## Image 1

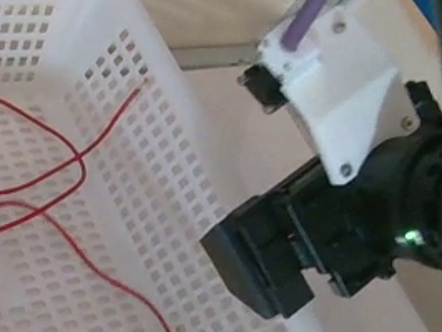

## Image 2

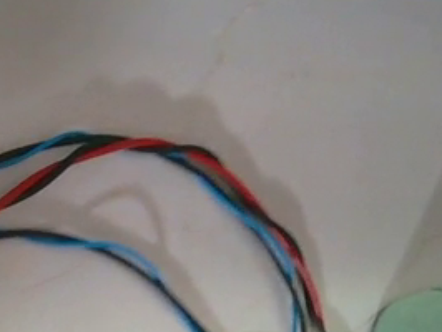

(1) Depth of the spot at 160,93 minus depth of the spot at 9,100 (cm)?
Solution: Around 4.3 centimetres, I think.
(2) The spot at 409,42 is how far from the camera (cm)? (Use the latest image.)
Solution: About 39.0 centimetres.
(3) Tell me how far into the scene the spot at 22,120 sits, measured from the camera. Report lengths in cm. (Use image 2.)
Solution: Somewhere near 24.0 centimetres.
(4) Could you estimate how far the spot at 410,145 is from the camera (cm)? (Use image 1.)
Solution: The spot at 410,145 sits about 28.9 centimetres away.
